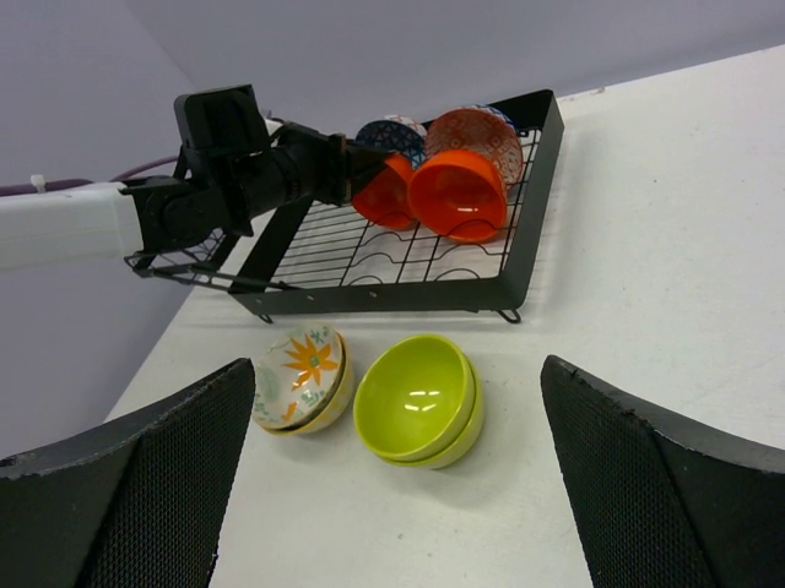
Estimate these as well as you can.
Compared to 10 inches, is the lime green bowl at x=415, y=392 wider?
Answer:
no
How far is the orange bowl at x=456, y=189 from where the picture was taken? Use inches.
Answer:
20 inches
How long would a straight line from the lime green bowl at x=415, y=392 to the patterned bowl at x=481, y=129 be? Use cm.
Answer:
30 centimetres
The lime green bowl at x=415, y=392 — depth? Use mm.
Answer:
436 millimetres
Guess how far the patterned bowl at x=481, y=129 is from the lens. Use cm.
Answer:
53 centimetres
